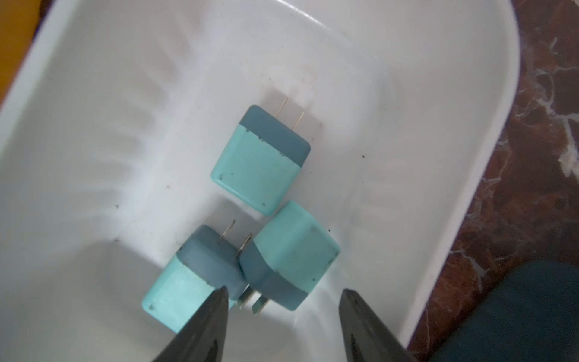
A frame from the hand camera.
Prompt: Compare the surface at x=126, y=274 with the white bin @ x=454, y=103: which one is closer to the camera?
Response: white bin @ x=454, y=103

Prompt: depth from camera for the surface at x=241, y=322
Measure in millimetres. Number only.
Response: 138

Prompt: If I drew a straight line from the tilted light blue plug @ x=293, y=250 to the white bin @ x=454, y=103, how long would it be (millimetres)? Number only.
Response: 109

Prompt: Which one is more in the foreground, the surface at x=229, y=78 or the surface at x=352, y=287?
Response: surface at x=352, y=287

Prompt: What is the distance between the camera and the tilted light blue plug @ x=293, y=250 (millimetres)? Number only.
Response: 115

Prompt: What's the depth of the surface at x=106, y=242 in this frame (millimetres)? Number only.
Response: 125

